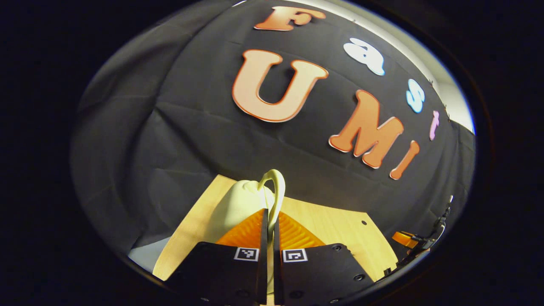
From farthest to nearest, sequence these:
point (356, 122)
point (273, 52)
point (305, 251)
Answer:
point (356, 122) → point (273, 52) → point (305, 251)

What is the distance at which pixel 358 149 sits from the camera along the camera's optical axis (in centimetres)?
56.6

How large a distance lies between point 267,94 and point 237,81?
0.448ft

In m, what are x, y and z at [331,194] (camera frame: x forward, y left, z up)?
(0.743, -0.364, -0.274)

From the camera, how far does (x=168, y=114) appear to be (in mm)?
491

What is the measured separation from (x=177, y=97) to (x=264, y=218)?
0.652 m

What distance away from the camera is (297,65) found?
41.5 centimetres

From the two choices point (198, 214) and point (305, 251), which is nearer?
point (305, 251)

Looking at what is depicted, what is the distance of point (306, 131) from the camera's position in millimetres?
550

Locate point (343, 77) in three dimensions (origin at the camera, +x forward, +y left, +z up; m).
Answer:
(0.421, -0.299, 0.363)

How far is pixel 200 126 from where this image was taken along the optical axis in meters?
0.540

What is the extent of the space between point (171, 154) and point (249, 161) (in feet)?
1.457

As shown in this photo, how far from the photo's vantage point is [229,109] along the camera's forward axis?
1.676ft

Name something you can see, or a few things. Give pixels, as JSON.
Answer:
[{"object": "suitcase lid", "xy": [238, 204]}]

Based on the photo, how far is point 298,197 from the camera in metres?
0.761

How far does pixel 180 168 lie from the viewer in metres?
0.646

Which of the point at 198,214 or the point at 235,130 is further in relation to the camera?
the point at 235,130

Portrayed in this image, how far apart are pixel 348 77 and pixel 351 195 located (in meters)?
0.776
